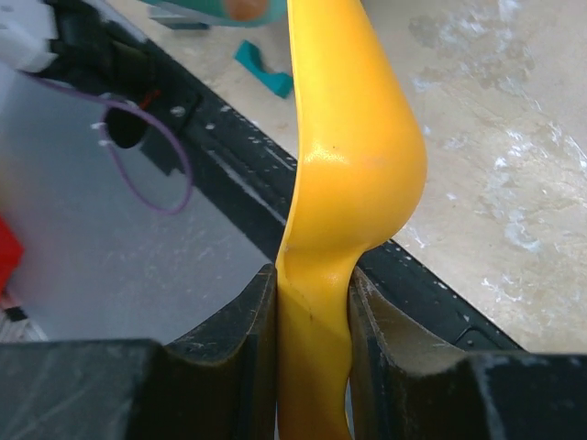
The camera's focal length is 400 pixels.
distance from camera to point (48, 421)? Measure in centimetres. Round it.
About 3 centimetres.
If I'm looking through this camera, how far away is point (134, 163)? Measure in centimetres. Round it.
Somewhere near 57 centimetres.
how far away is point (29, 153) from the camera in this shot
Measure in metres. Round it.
0.68 metres from the camera.
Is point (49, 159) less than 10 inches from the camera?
No.
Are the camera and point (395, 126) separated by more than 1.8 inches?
Yes.
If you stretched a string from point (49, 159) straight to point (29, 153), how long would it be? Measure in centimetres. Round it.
Straight line: 5 centimetres.
